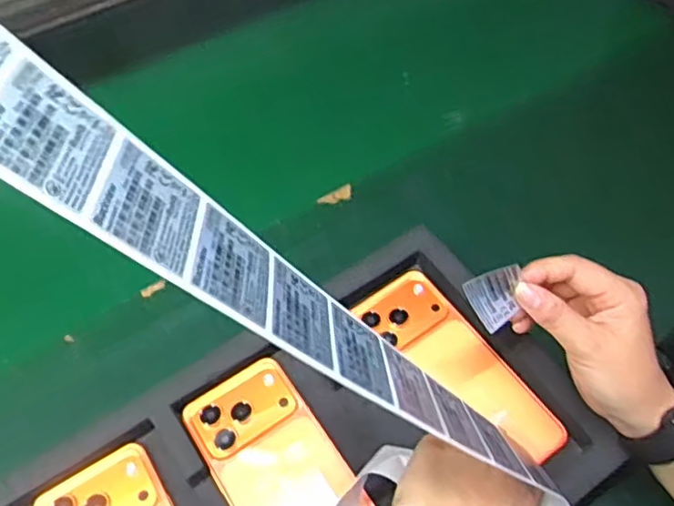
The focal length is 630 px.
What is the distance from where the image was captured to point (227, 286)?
216 millimetres

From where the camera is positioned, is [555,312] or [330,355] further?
[555,312]

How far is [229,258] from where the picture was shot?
225mm

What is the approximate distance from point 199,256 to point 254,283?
0.086 ft

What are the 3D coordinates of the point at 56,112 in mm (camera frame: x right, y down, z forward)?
(-84, -42, 189)

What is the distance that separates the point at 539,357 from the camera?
0.435m

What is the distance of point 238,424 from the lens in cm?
43.1

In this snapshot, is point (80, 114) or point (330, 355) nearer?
point (80, 114)

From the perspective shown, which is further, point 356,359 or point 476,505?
point 476,505

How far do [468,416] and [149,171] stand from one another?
8.06 inches

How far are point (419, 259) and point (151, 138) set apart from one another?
0.645 m

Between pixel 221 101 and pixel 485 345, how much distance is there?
647mm

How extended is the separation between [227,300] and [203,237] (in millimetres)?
24

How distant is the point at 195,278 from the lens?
8.13 inches

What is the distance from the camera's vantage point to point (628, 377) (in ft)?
1.224

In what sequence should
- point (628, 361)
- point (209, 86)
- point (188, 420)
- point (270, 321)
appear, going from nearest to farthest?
point (270, 321) → point (628, 361) → point (188, 420) → point (209, 86)

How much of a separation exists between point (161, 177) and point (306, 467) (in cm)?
27.0

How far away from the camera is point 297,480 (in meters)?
0.417

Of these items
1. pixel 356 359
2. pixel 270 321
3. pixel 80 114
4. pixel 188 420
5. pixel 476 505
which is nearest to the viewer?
pixel 80 114

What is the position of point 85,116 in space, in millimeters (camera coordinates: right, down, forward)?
(-79, -43, 197)

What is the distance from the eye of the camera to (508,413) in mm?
441

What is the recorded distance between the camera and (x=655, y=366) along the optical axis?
0.381 meters

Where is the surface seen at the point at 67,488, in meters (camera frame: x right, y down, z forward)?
(-0.174, 0.152, 0.405)
